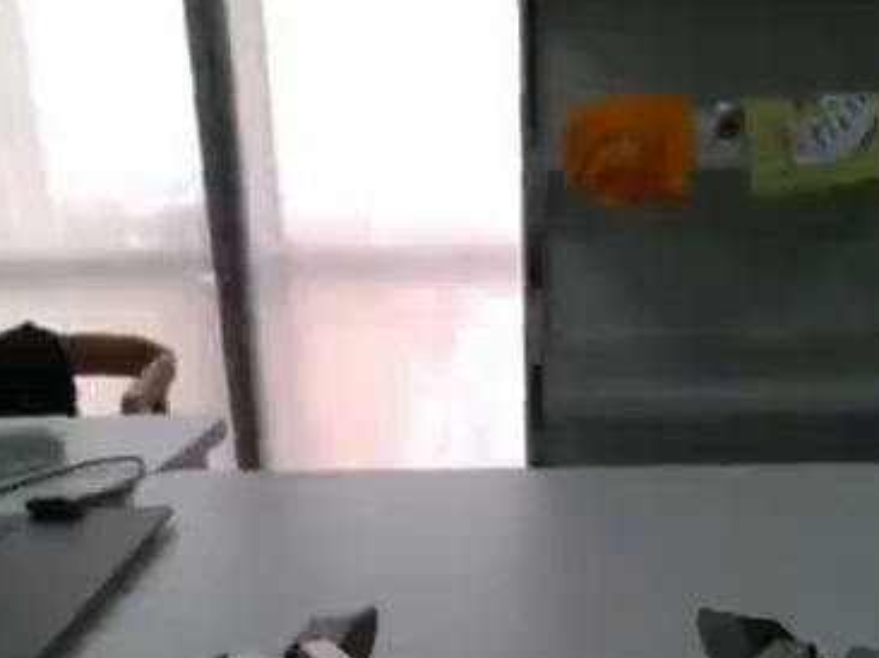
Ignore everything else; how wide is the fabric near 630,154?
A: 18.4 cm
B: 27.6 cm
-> A
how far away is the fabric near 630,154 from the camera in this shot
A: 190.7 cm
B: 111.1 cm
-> B
